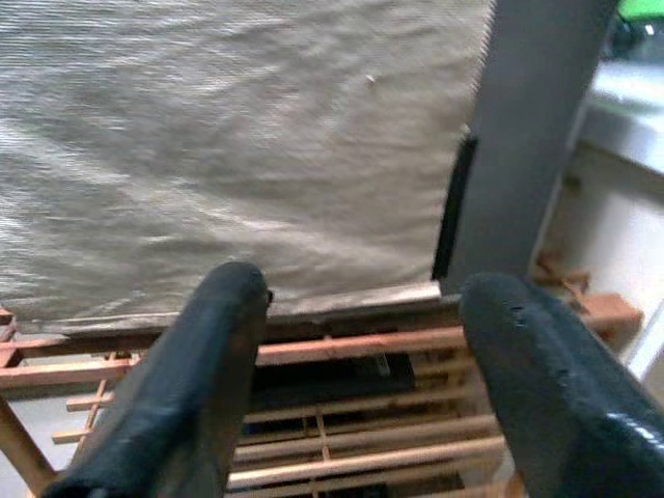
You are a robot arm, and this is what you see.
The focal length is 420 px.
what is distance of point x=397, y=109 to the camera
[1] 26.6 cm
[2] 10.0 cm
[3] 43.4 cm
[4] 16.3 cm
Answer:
[1] 26.6 cm
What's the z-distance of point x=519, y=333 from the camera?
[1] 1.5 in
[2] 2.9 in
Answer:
[2] 2.9 in
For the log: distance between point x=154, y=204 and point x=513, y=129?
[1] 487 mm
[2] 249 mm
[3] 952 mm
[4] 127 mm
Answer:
[2] 249 mm
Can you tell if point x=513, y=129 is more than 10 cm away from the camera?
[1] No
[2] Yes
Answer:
[2] Yes
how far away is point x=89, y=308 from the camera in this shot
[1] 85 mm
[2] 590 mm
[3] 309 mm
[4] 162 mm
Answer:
[3] 309 mm
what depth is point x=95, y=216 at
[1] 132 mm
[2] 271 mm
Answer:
[2] 271 mm
